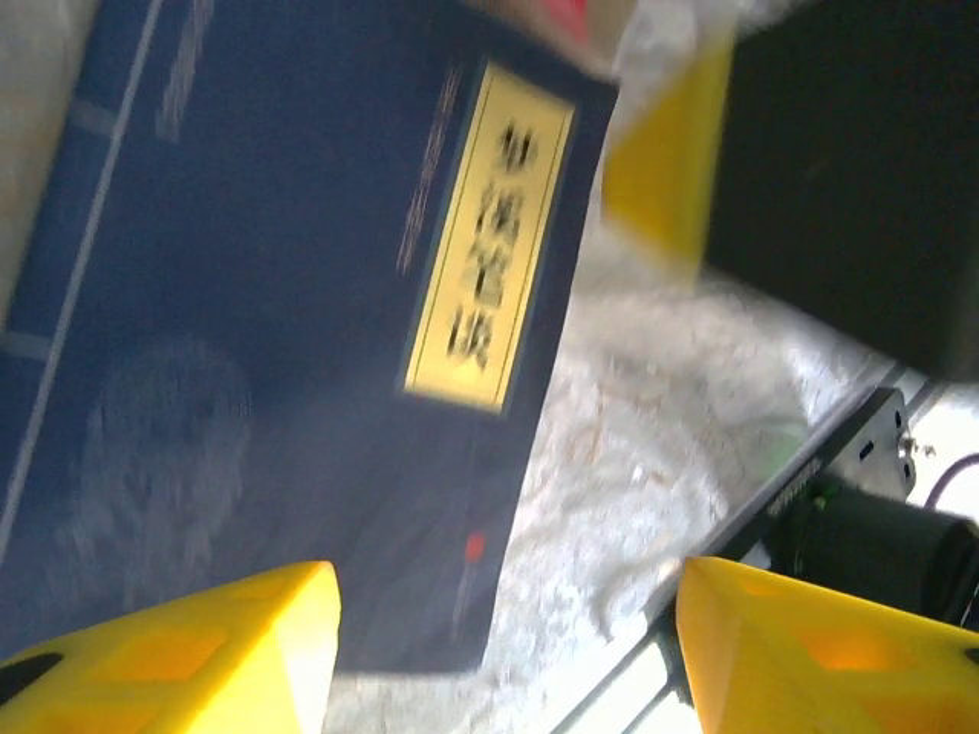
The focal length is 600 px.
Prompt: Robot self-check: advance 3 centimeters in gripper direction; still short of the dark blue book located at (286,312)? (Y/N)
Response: Y

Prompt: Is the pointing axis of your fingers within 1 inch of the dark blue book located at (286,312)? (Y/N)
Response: N

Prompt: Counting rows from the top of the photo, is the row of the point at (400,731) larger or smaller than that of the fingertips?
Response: larger

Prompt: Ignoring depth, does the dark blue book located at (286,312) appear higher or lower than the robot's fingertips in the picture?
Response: higher

